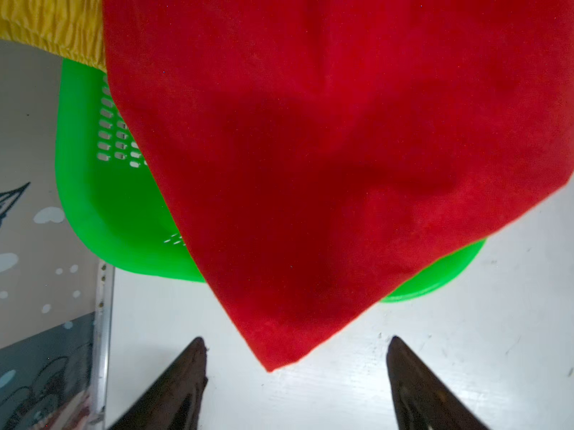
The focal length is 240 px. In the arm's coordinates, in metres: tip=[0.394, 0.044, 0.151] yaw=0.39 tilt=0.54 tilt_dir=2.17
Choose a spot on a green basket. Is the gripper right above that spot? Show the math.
Green basket: at (112, 202)
Going straight down, the gripper lands at: (299, 321)
Offset right in the picture ≈ -0.131 m
Offset up in the picture ≈ 0.061 m
Picture right, in the arm's axes = (cos(yaw), sin(yaw)) = (cos(0.39), sin(0.39)) = (0.925, 0.380)
Picture up, in the arm's axes = (-sin(yaw), cos(yaw)) = (-0.380, 0.925)
Move = offset right · picture right + offset up · picture up = -0.131 · (0.925, 0.380) + 0.061 · (-0.380, 0.925) = (-0.144, 0.007) m
New position = tip + move = (0.394, 0.044) + (-0.144, 0.007) = (0.250, 0.051) m
Length of the move = √((-0.144)² + 0.007²) = 0.144 m
Lined up (within 0.02 m)? 0.144 ≥ 0.02, so no
